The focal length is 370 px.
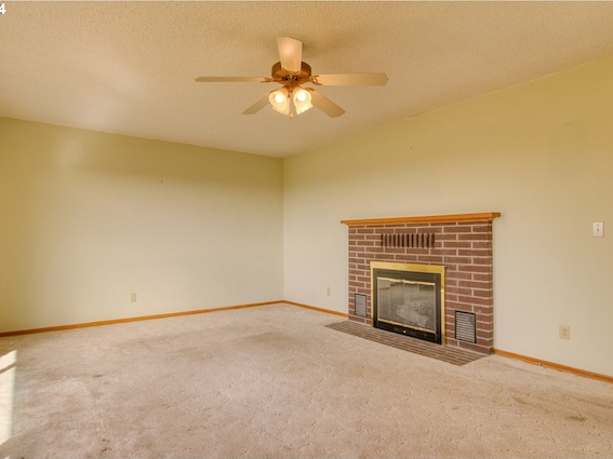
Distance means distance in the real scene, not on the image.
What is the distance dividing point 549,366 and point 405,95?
8.71 feet

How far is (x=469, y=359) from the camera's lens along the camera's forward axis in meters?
3.27

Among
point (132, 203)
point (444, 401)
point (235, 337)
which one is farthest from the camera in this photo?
point (132, 203)

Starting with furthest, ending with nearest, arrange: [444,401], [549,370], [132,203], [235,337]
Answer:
[132,203]
[235,337]
[549,370]
[444,401]

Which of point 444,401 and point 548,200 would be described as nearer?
point 444,401

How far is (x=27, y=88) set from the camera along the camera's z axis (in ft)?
10.8

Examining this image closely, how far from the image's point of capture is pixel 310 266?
5.68 meters

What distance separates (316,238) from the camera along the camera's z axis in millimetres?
5599

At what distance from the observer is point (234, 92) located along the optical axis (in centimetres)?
338

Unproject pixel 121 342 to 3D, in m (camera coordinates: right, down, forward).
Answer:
(-1.90, 1.17, 3.81)

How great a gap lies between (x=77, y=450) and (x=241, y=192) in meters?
4.31

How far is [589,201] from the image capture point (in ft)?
9.50

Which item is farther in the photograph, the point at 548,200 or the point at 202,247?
the point at 202,247

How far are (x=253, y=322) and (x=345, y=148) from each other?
8.62 ft

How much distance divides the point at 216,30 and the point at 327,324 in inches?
135

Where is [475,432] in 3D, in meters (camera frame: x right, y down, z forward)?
(0.93, 1.12, 2.06)

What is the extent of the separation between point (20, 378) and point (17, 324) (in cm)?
167

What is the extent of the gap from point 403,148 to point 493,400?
2779 mm

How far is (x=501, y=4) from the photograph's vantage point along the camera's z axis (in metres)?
2.15

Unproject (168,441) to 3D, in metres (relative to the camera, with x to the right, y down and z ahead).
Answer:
(-0.74, 1.13, 1.97)

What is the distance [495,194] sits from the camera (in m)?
3.50

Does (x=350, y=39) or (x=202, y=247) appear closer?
(x=350, y=39)

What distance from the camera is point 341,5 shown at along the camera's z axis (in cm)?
215
